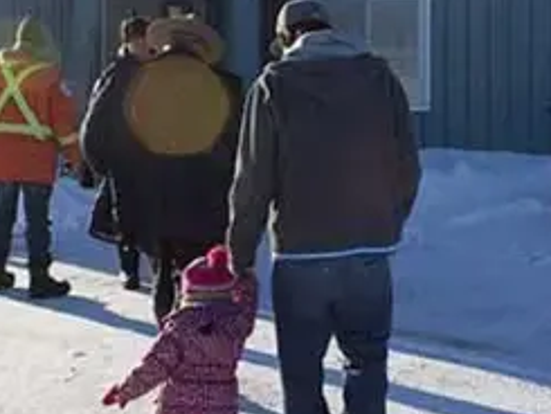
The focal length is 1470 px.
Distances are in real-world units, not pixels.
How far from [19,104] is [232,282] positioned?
4700mm

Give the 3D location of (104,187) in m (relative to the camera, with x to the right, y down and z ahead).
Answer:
(-0.93, -0.11, 8.01)

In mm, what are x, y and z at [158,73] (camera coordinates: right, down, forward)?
(-548, -627, 6875)

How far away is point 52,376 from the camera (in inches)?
298

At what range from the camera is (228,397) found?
5.31 meters

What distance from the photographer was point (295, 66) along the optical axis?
207 inches

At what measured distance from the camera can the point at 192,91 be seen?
6.91m

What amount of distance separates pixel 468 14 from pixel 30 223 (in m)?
8.62

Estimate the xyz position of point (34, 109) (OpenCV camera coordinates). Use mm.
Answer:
(-1594, -650, 9757)

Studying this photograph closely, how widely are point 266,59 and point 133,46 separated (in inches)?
320

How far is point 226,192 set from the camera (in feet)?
23.2

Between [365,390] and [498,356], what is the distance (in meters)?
2.93

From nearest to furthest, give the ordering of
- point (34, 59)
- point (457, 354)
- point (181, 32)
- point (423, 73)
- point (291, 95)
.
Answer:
point (291, 95) < point (181, 32) < point (457, 354) < point (34, 59) < point (423, 73)

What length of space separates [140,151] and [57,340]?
5.82ft

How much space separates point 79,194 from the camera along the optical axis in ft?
47.2

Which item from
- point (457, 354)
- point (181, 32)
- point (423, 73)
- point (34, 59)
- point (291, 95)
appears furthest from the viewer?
point (423, 73)

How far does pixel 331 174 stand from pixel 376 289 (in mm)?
462

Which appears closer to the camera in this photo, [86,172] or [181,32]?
[181,32]

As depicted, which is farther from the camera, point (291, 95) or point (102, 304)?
point (102, 304)

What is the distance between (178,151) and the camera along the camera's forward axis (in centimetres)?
702

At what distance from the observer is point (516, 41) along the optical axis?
17.3 metres

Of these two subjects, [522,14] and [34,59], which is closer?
[34,59]

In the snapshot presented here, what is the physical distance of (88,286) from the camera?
10.4m
